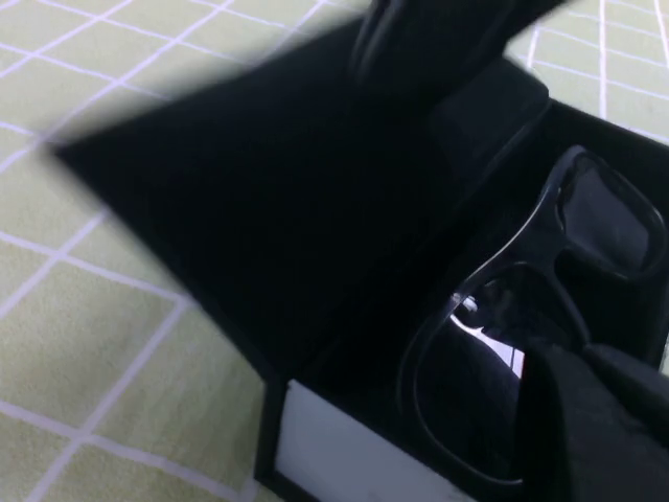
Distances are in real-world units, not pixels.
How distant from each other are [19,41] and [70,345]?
158 millimetres

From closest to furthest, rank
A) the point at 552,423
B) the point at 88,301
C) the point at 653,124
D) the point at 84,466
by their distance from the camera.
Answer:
the point at 552,423 → the point at 84,466 → the point at 88,301 → the point at 653,124

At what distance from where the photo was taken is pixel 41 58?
249 mm

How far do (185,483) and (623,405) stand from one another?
0.289 feet

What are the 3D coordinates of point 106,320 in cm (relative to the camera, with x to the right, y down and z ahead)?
(-5.8, 1.6, 16.4)

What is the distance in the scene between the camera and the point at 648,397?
9.0 cm

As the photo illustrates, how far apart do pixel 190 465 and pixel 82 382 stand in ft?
0.114

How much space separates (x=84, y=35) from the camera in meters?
0.266

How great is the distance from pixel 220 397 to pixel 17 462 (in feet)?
0.144

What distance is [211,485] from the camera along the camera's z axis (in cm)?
13.4

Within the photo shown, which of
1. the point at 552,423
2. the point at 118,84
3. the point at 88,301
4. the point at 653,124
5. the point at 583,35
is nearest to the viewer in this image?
the point at 552,423

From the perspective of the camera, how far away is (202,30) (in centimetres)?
28.8

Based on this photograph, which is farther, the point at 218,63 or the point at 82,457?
the point at 218,63

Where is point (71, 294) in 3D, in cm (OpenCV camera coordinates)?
(-6.9, 0.9, 16.9)

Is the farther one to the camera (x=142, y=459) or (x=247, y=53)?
(x=247, y=53)

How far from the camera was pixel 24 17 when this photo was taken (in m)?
0.268

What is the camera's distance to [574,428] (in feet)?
0.264

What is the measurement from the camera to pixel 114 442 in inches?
5.46

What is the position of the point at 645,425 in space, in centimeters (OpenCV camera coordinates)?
(4.3, 2.3, 8.8)

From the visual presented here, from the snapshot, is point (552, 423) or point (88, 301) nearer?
point (552, 423)

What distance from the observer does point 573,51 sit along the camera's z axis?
1.165 ft

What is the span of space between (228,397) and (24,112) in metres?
0.138

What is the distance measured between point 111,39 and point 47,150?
81 millimetres
